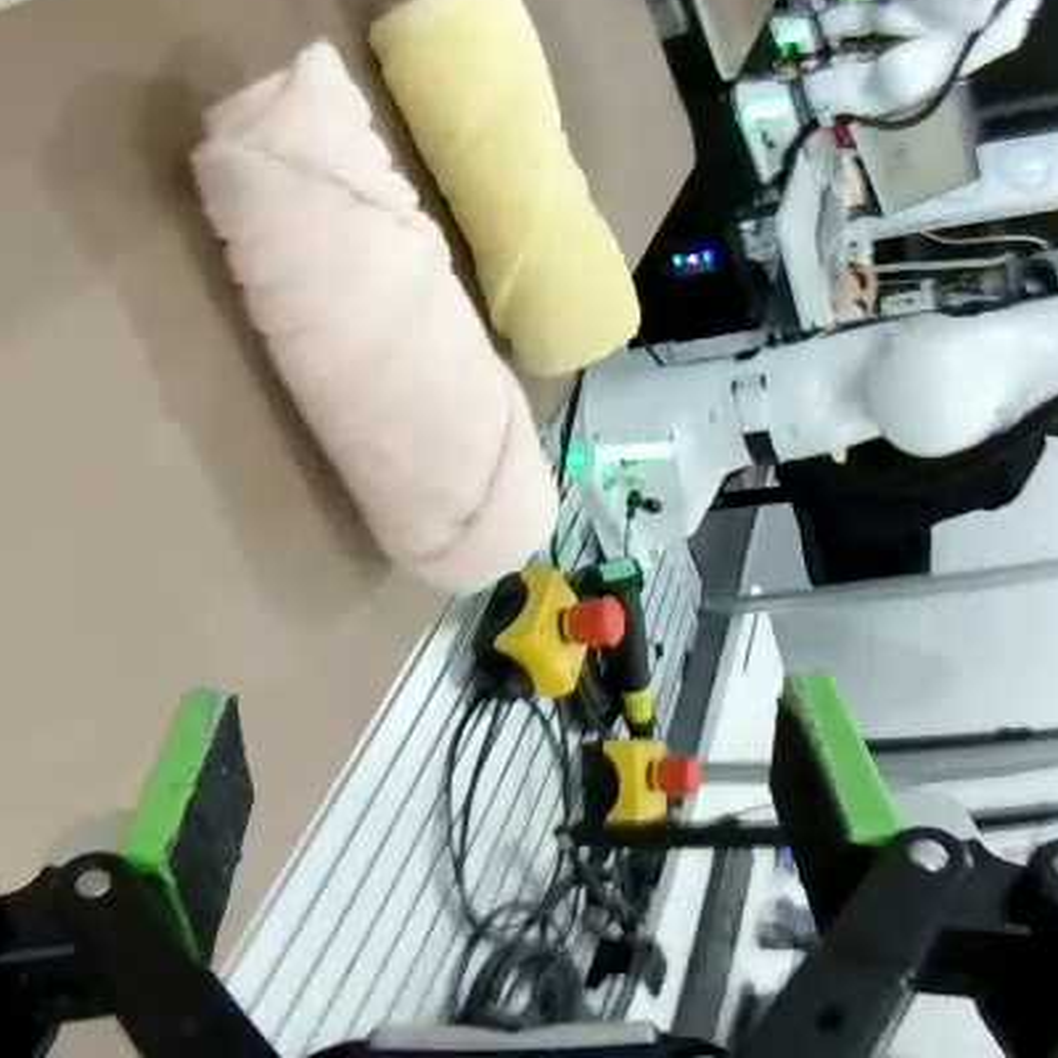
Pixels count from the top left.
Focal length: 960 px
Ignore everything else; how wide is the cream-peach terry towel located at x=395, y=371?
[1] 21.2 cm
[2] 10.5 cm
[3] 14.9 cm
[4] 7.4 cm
4
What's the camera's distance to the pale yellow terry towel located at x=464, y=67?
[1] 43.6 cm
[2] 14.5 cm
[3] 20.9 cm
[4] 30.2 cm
1
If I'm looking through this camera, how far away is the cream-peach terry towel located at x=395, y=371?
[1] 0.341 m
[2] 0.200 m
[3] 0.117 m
1
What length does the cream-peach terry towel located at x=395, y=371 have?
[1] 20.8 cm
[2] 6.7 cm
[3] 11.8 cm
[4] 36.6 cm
1
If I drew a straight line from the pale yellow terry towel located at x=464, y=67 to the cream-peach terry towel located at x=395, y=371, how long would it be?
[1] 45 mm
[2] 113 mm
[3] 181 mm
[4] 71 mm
3
